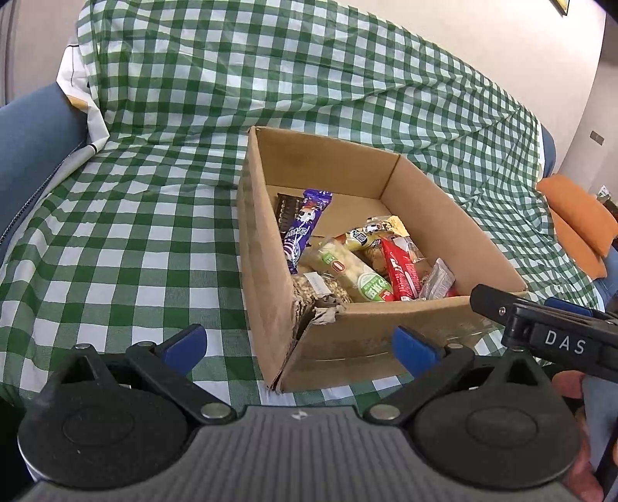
Camera distance of the surface at x=505, y=167?
A. 0.89 metres
B. 0.55 metres
C. 0.34 metres
Answer:
A
Camera distance of the surface at x=316, y=96?
A. 1.46 metres
B. 0.61 metres
C. 0.94 metres
D. 2.26 metres
Answer:
B
Camera distance of the surface at x=138, y=221?
A. 0.26 metres
B. 0.52 metres
C. 0.74 metres
D. 0.37 metres
Answer:
D
Camera distance of the purple wrapper at x=303, y=228?
A. 0.34 metres
B. 0.09 metres
C. 0.17 metres
D. 0.68 metres
Answer:
A
Camera distance of the surface at x=436, y=320?
A. 0.69 metres
B. 0.21 metres
C. 0.38 metres
Answer:
B
Camera distance of the surface at x=247, y=333?
A. 0.29 metres
B. 0.66 metres
C. 0.44 metres
Answer:
A
